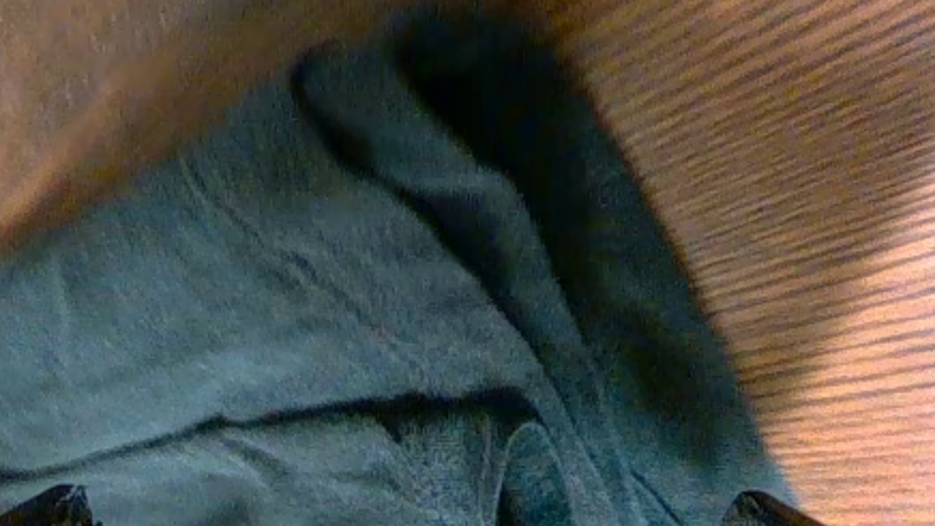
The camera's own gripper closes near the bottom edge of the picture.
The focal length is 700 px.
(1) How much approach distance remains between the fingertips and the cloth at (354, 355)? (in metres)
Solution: The cloth at (354, 355): 0.044 m.
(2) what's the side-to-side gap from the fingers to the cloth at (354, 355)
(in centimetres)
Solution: For the cloth at (354, 355): 1.0 cm left.
